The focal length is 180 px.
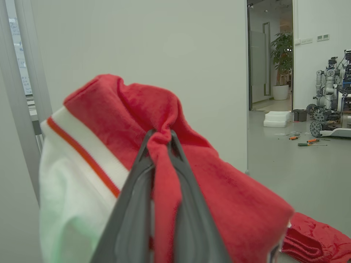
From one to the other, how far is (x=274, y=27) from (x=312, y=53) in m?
1.51

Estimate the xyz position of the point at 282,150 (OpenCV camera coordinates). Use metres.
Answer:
(1.198, 0.215, 2.159)

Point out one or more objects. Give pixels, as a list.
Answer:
- garment (220,197)

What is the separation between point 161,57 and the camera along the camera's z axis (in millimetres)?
645

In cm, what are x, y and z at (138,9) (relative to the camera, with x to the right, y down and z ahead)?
(-11.9, -39.4, 54.8)

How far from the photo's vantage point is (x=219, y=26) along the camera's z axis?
811mm

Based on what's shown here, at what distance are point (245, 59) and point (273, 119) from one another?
2500mm

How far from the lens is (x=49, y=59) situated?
41.1 centimetres

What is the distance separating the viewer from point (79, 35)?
44.8 cm

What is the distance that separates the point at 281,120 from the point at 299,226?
2.94 metres

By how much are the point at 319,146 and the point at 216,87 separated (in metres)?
1.96

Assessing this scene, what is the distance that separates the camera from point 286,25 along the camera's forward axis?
4.12 meters

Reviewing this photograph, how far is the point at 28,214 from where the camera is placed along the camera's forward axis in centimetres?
41.8

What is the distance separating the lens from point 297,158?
1.91 m

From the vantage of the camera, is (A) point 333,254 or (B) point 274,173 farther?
(B) point 274,173

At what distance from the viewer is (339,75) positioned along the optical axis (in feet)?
8.15

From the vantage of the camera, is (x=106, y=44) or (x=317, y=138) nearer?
(x=106, y=44)

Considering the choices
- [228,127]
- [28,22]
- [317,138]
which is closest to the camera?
[28,22]
